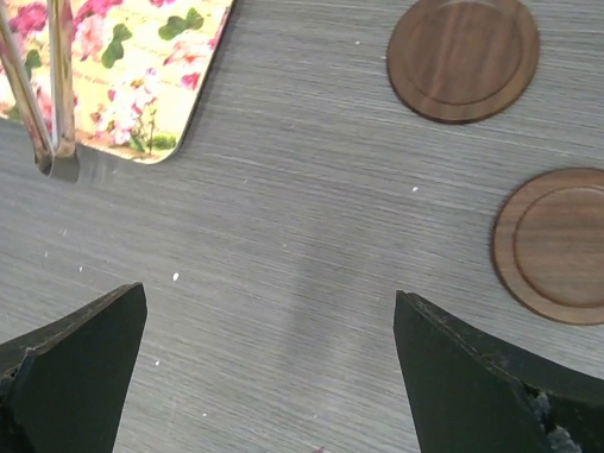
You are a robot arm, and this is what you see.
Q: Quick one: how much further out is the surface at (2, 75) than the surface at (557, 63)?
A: roughly 0.088 metres
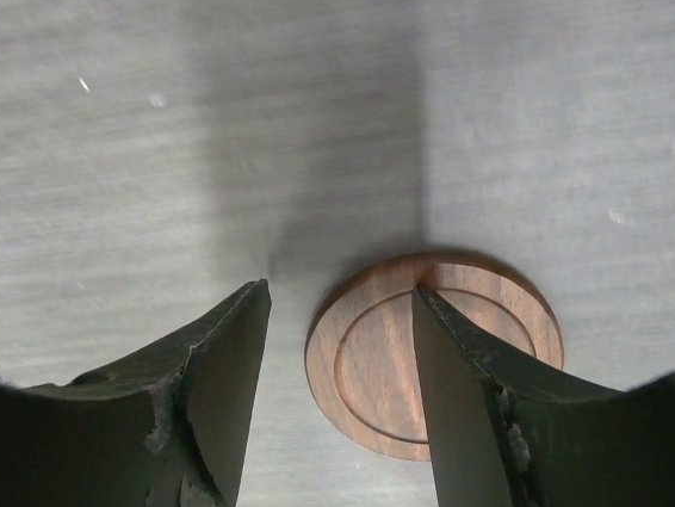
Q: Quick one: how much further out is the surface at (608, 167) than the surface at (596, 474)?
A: roughly 0.084 metres
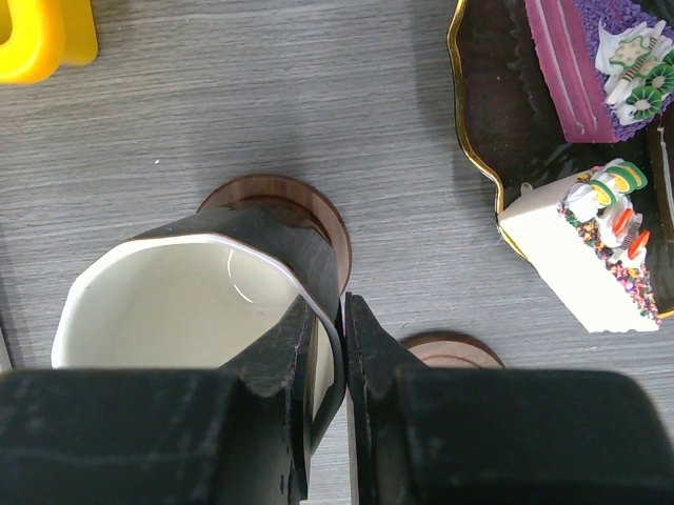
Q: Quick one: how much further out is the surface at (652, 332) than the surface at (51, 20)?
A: roughly 0.098 metres
